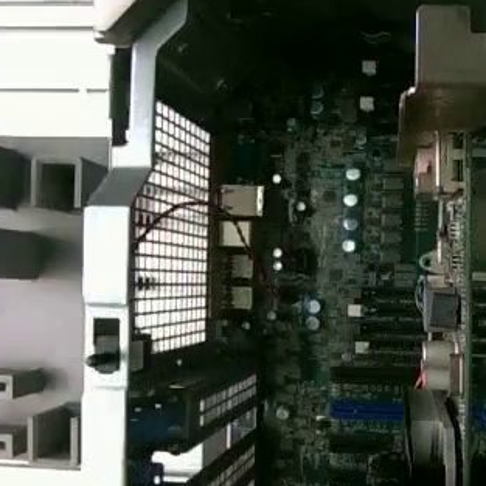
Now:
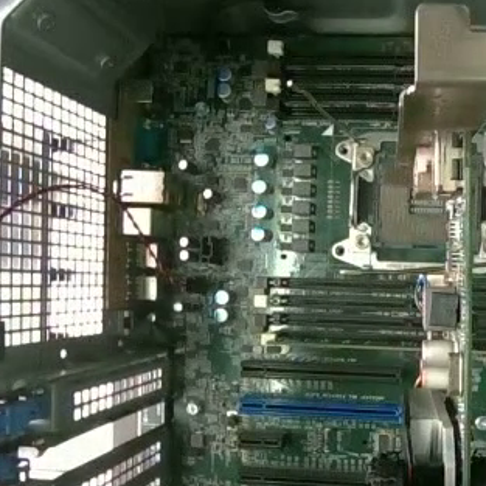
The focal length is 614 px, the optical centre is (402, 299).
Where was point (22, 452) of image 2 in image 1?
[156, 457]
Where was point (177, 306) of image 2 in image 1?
[271, 315]
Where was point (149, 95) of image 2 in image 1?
[249, 113]
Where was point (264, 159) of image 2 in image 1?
[356, 173]
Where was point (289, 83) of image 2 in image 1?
[382, 100]
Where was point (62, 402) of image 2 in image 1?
[193, 410]
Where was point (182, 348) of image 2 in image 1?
[272, 355]
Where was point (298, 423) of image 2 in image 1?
[386, 427]
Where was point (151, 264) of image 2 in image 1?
[247, 275]
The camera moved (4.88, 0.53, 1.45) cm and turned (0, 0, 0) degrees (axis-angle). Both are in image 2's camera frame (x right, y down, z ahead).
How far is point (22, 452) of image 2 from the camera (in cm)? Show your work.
In image 1: (156, 457)
Lens distortion: too large to triangulate
Depth ~ 24.0 cm
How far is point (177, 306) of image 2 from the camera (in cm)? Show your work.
In image 1: (271, 315)
Lens distortion: small
Without the rotation = (271, 315) rotated by (0, 0, 0) degrees = (271, 315)
Parallax in x = 271 - 177 = 94 px
Pixels from centre = 271 - 402 = -131 px
Depth = (focal length * move right - pixels from centre * move ahead) / parallax = (614 * 4.88 - (-131) * 1.45) / 94 = (2996.32 - (-189.95)) / 94 = 3186.27 / 94 = 33.9 cm
